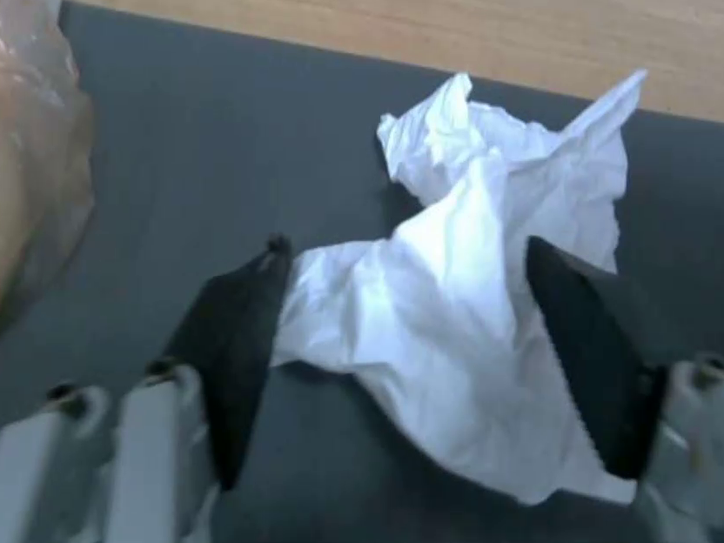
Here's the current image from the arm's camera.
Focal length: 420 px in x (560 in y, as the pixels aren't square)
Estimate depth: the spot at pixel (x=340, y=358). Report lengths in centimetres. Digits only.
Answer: 10.7
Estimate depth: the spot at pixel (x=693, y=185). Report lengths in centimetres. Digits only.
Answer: 18.3
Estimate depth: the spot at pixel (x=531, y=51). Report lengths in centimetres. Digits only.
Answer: 21.0
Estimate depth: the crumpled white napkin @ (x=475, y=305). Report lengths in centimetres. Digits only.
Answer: 10.5
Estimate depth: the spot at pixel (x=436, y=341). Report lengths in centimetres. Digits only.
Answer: 10.6
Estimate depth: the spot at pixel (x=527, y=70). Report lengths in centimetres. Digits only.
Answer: 20.3
